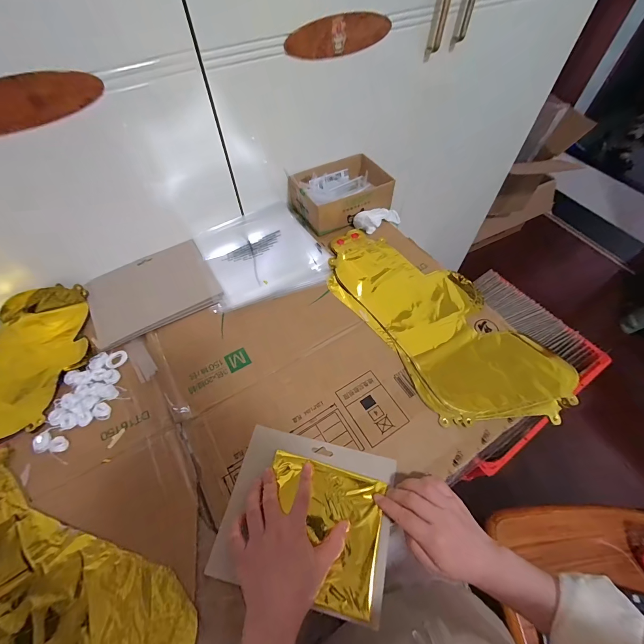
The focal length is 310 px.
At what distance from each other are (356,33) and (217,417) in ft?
2.118

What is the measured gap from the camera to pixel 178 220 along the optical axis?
0.591m

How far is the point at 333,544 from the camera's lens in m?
0.343

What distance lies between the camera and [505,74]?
39.49 inches

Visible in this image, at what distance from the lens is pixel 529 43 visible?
0.907m

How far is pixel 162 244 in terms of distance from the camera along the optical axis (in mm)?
600

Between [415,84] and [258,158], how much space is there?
1.006 metres

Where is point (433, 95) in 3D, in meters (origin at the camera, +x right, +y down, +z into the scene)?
(0.440, -0.896, 1.214)

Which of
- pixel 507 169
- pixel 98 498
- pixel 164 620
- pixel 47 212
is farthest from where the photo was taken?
pixel 507 169

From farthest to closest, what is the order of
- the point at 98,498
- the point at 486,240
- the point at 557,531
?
the point at 486,240
the point at 557,531
the point at 98,498

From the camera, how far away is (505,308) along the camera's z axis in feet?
2.715

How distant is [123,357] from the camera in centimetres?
47.7

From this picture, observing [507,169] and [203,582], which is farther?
[507,169]

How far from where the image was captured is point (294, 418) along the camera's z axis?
0.424m

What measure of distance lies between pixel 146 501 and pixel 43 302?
0.394 m

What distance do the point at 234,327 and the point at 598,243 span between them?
2.098 metres

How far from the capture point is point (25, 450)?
0.403 meters

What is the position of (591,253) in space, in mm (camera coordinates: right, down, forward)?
(1487, -376, 1692)

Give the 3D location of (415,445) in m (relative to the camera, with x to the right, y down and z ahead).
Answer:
(0.123, 0.163, 0.407)

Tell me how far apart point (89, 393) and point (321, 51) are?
646 mm

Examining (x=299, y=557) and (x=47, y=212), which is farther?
(x=47, y=212)

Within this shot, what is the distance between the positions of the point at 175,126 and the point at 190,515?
1.810 feet

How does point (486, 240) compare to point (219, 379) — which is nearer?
point (219, 379)
